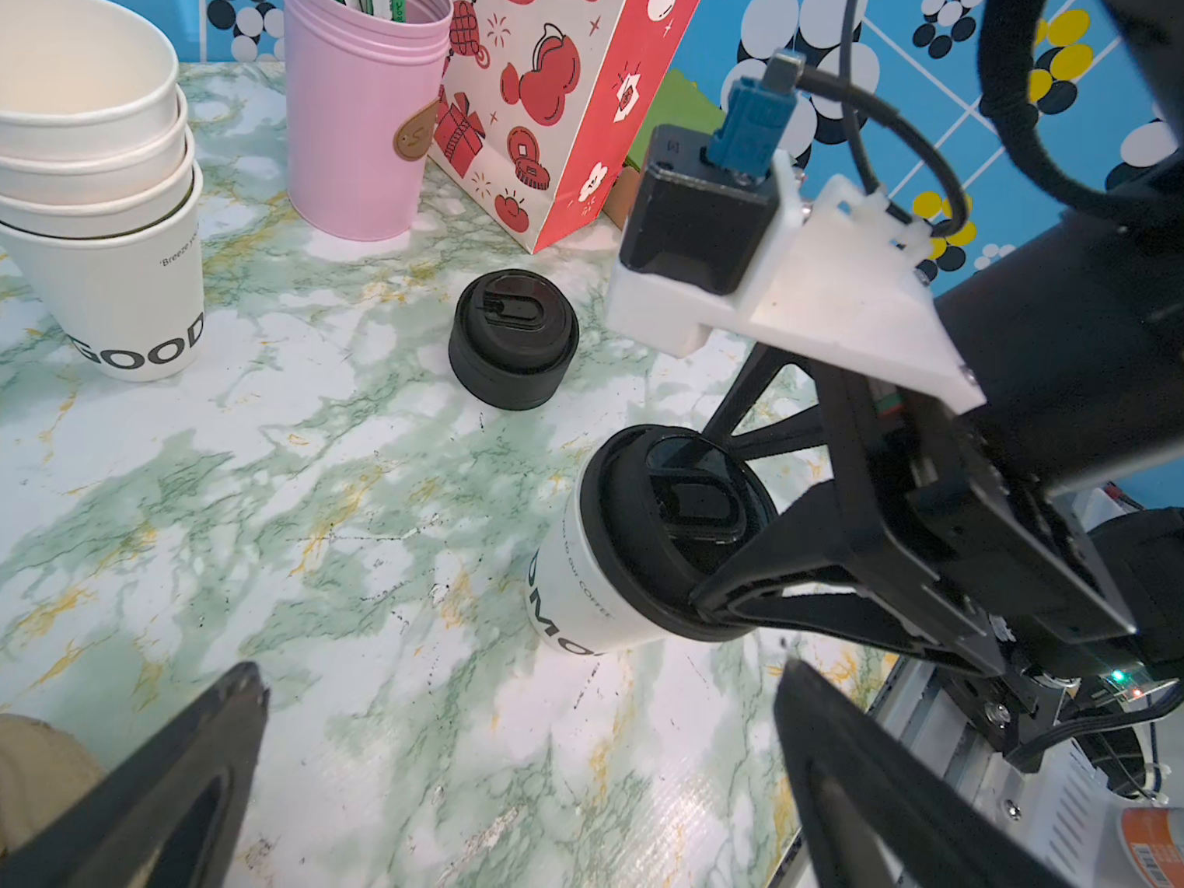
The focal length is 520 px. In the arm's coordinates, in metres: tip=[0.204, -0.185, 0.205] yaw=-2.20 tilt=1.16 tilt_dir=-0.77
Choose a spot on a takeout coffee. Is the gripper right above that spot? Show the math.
Takeout coffee: at (571, 592)
Where the gripper would land: (383, 778)
Gap right in the picture ≈ 0.067 m
Gap up in the picture ≈ 0.061 m
Picture right, in the arm's axes = (cos(yaw), sin(yaw)) = (cos(-2.20), sin(-2.20)) = (-0.589, -0.808)
Picture up, in the arm's axes = (-sin(yaw), cos(yaw)) = (0.808, -0.589)
Move = gap right * picture right + gap up * picture up = 0.067 * (-0.589, -0.808) + 0.061 * (0.808, -0.589) = (0.010, -0.090) m
Target = tip + move = (0.204, -0.185) + (0.010, -0.090) = (0.214, -0.275) m
Length of the move = sqrt(0.010^2 + (-0.090)^2) = 0.091 m
Lined up (within 0.02 m)? 0.091 >= 0.02, so no
